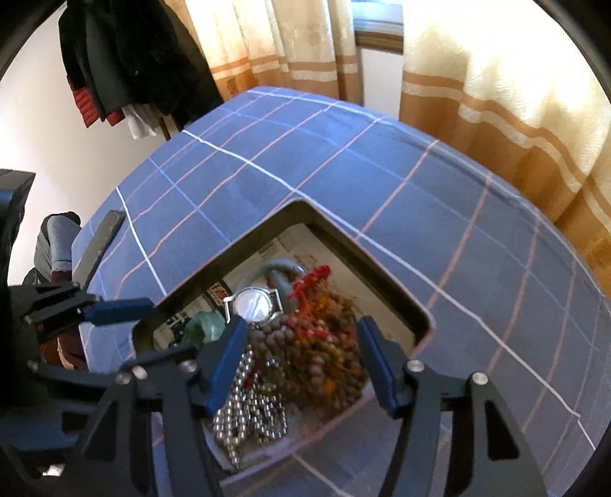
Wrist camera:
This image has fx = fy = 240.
* **point (161, 402) observed depth:** 5.8 centimeters
* **depth of point (148, 118):** 72.2 centimeters
* **point (458, 296) distance from lens:** 17.2 centimeters
* **camera depth of point (280, 166):** 27.8 centimeters
* **true distance point (458, 296) to point (145, 134):** 117.2 centimeters
* **point (349, 267) observed depth:** 19.8 centimeters
* **nearer of point (203, 271) and point (145, 134):** point (203, 271)
* **distance from point (161, 402) to point (349, 267):** 17.1 centimeters
